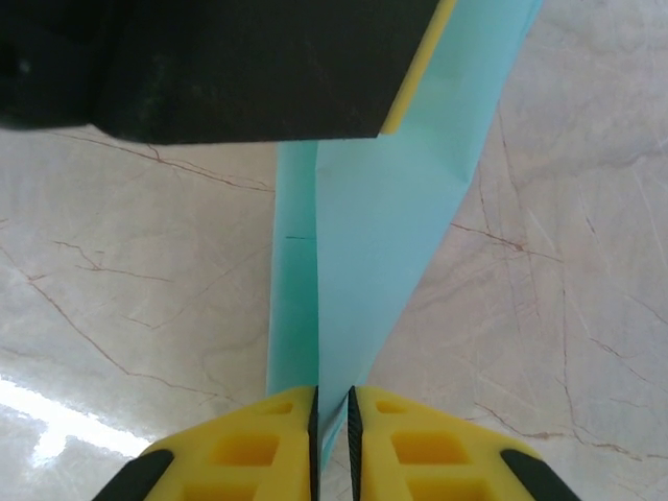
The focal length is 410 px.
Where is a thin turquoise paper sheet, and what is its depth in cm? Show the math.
Location: (367, 206)
Edge pixels: (279, 151), (442, 236)
Size in pixels = √((442 − 279)² + (236 − 151)²) = 184 px
Real size ≈ 4.8 cm
Depth = focal length × real size / size in pixels = 410 × 4.8 / 184 = 10.7 cm
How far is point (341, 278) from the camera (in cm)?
10.5
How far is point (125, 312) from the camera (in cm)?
9.6
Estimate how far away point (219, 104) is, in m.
0.040
